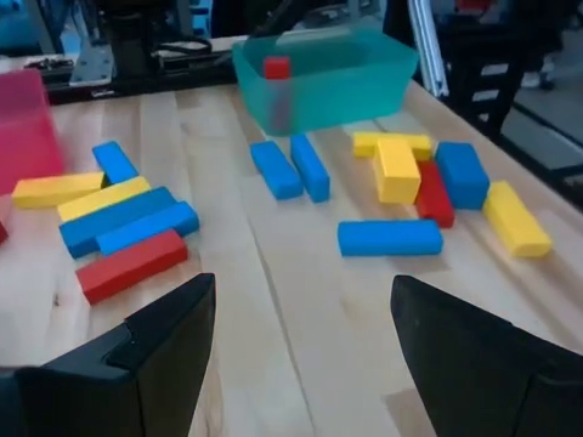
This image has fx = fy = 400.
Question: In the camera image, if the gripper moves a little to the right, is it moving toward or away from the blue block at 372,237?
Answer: Toward

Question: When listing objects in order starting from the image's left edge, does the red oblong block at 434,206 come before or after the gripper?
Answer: After

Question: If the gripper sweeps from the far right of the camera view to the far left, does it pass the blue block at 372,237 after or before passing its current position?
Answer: Before

